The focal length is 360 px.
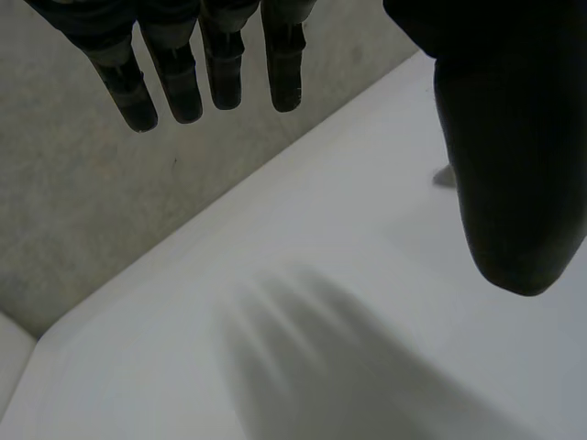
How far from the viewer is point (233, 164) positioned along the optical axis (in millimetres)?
671

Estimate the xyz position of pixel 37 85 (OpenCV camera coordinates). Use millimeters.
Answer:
(-379, -203, 526)

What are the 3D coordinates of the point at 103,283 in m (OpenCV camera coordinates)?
(-0.329, 0.105, 0.616)

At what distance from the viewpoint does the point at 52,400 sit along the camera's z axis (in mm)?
379

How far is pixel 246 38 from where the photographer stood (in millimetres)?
635

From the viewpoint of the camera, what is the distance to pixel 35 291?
1.900 ft

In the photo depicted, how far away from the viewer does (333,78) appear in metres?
0.72

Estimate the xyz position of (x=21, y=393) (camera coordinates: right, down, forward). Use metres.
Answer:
(-0.329, 0.206, 0.430)

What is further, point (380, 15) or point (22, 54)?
point (380, 15)

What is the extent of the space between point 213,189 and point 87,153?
20.9cm

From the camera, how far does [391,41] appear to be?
0.76m

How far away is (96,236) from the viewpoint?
1.969ft

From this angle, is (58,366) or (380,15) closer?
(58,366)

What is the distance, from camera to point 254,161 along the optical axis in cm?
68.5

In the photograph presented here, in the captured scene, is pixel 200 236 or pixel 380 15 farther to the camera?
pixel 380 15

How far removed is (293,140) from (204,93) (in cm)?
18.9

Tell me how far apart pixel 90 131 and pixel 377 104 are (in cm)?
47.9

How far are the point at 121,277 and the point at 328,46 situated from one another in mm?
573

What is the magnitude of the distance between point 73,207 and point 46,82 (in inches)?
7.48

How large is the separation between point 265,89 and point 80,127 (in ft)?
1.04

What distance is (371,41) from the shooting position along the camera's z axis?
0.74 meters
